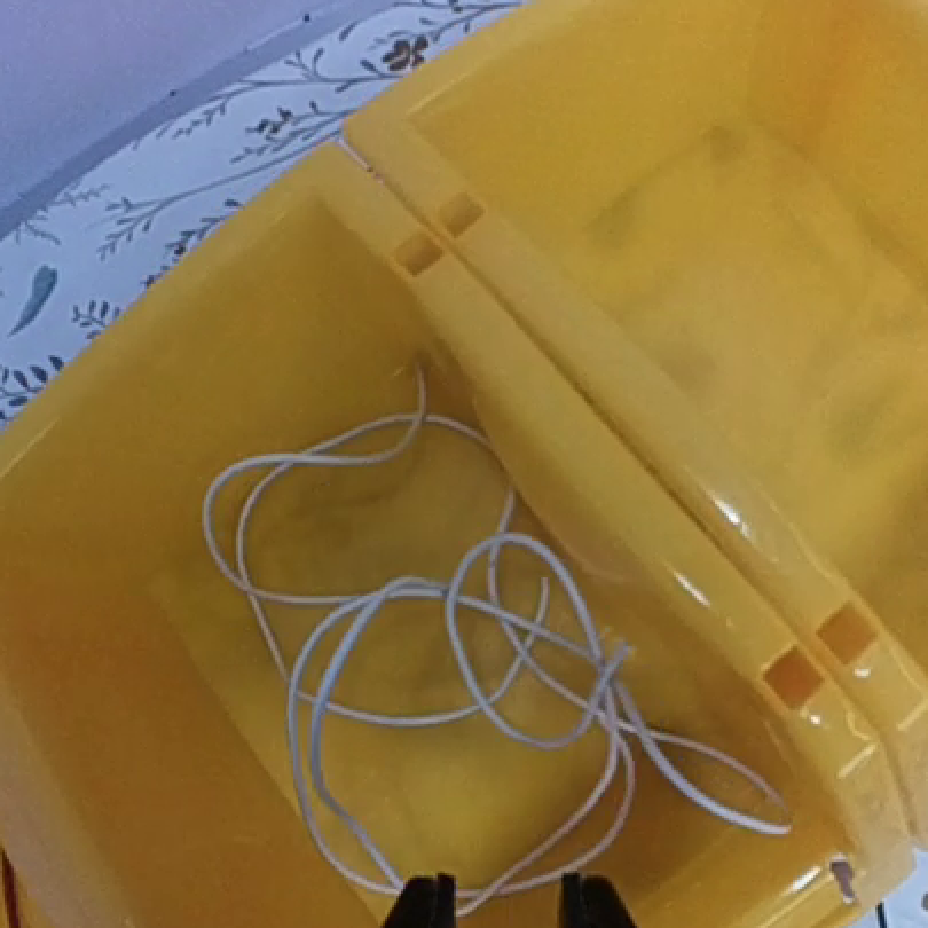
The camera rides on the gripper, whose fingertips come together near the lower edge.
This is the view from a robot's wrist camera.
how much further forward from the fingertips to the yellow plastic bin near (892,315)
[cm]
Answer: 12.7 centimeters.
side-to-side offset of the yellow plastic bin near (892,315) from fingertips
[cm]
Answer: 10.1 centimeters right, more or less.
